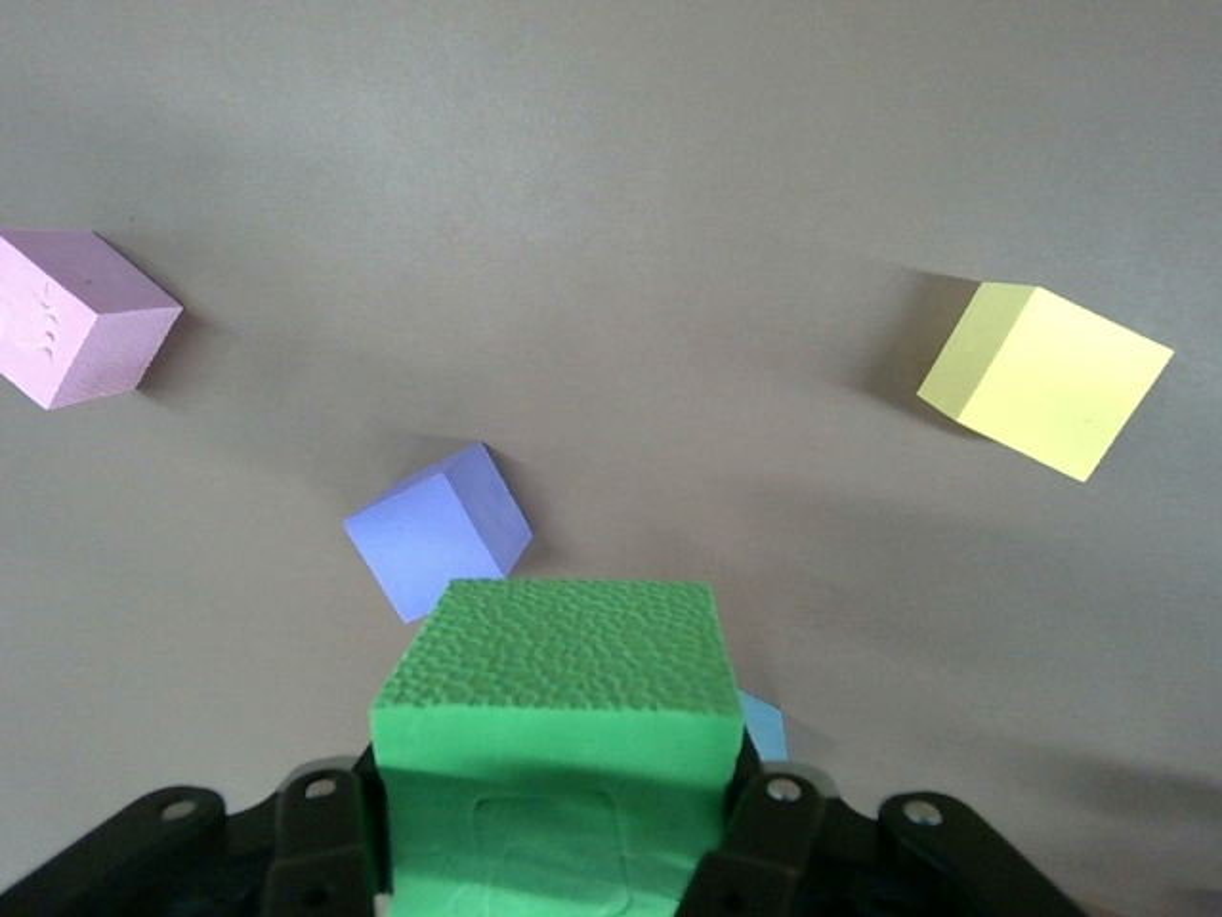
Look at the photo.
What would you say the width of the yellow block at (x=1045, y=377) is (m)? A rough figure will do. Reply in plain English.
The span of the yellow block at (x=1045, y=377) from edge to edge is 0.08m.
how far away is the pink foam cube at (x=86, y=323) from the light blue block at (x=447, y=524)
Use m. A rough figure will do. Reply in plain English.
The straight-line distance between the light blue block at (x=447, y=524) and the pink foam cube at (x=86, y=323) is 0.19m.
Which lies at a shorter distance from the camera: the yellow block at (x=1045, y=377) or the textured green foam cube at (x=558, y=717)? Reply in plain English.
Of the yellow block at (x=1045, y=377) and the textured green foam cube at (x=558, y=717), nearest the camera position is the textured green foam cube.
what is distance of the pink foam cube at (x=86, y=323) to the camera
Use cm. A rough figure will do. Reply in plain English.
The pink foam cube at (x=86, y=323) sits 35cm from the camera.
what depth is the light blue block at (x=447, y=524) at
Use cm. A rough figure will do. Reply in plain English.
From where the picture was taken, the light blue block at (x=447, y=524) is about 35cm away.
